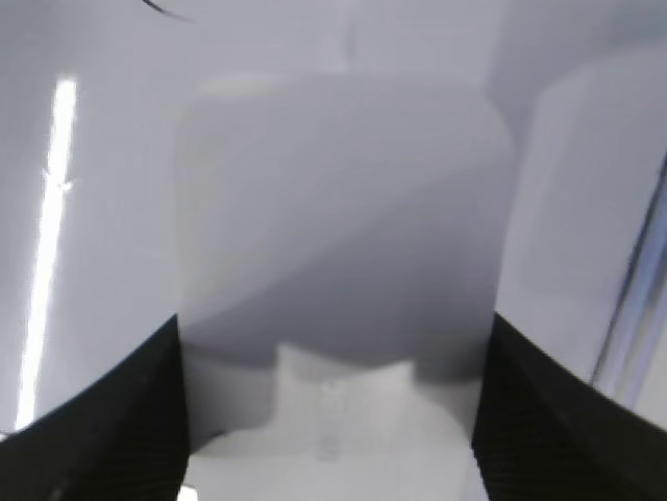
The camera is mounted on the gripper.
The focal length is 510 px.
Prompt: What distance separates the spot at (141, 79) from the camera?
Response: 22.6 cm.

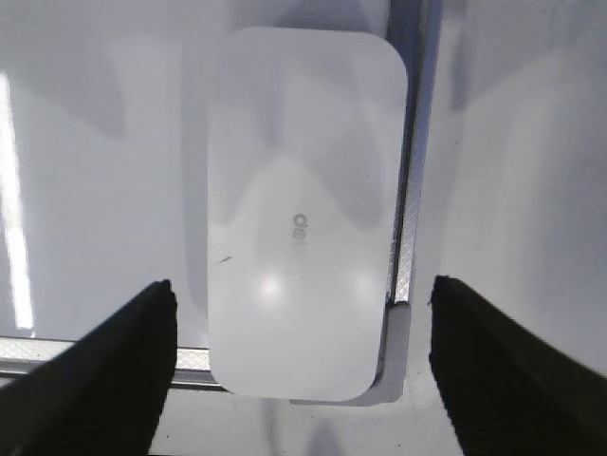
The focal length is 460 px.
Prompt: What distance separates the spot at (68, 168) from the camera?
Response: 18.9 cm.

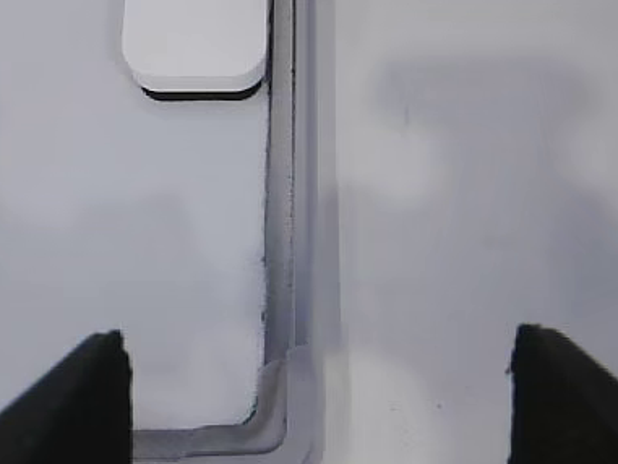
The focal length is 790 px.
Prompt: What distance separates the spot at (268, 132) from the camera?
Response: 34.9 cm.

